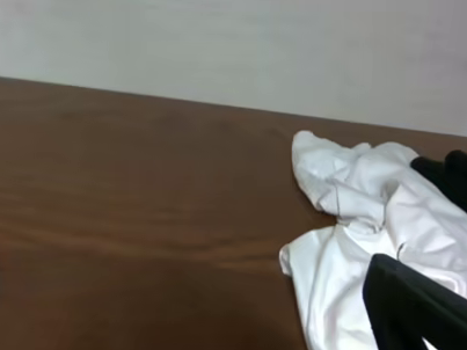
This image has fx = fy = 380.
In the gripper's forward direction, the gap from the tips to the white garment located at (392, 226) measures 0.215 meters.
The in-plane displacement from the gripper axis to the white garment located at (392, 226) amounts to 0.197 meters to the right and 0.143 meters down.
